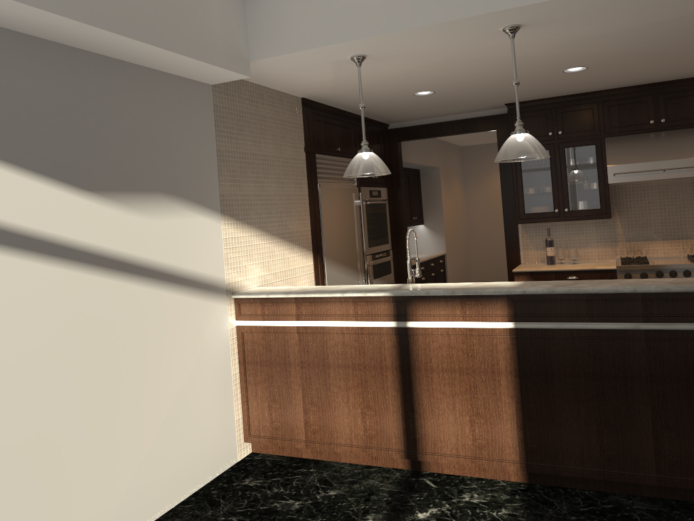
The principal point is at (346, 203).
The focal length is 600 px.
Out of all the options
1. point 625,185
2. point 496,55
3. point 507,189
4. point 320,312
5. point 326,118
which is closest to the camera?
point 320,312

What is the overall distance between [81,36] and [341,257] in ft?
10.8

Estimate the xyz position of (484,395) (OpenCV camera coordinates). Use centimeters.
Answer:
(77, 107, 335)

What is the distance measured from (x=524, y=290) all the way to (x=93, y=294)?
223 centimetres

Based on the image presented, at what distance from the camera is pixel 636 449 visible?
304cm

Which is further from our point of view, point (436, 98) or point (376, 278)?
point (376, 278)

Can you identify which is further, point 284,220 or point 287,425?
point 284,220

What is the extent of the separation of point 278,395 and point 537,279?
3035 mm

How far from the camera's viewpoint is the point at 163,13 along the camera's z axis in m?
3.13

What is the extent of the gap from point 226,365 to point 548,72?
132 inches

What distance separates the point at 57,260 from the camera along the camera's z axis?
2.78 metres

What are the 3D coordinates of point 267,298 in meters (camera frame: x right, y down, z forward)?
(-0.52, 0.62, 3.91)

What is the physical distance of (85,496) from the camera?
282 centimetres

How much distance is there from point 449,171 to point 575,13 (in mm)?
6061

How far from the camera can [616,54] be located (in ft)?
14.4

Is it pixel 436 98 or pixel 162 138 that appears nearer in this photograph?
pixel 162 138

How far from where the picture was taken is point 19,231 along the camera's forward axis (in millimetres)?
2619

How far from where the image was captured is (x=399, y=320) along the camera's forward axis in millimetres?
3541

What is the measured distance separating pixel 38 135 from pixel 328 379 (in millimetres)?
2165

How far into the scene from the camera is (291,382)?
3859 mm

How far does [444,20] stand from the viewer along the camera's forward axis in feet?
10.9

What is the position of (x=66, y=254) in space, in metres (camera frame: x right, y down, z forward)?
(-1.33, 0.24, 2.83)

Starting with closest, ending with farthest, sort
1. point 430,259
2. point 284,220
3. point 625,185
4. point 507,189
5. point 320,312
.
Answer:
point 320,312 < point 284,220 < point 625,185 < point 507,189 < point 430,259
